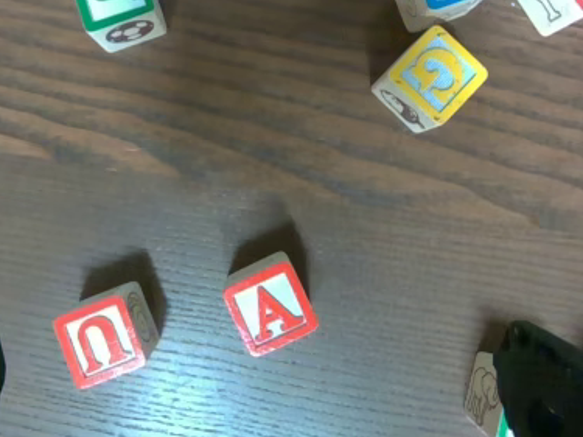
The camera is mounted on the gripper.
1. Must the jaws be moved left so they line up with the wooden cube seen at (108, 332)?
yes
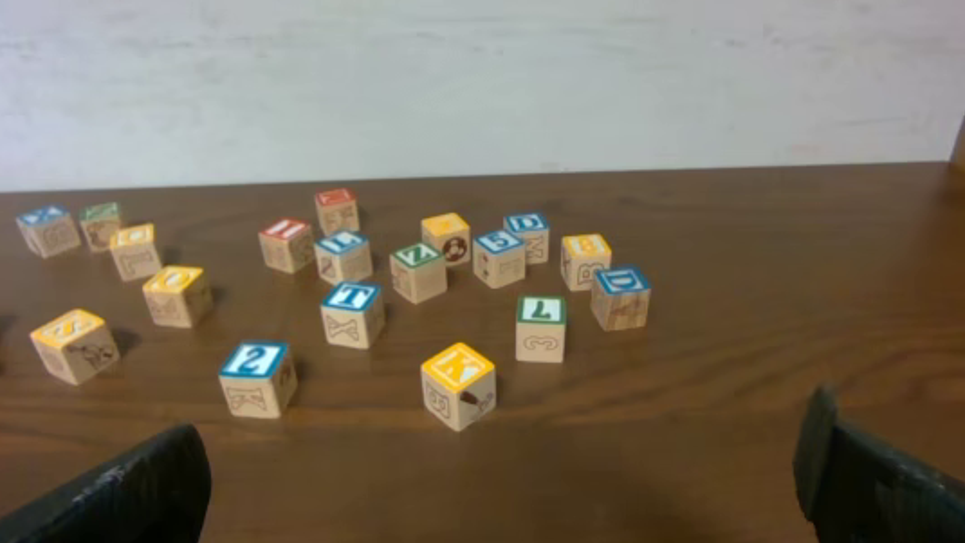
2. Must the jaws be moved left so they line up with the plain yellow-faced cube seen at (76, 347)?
yes
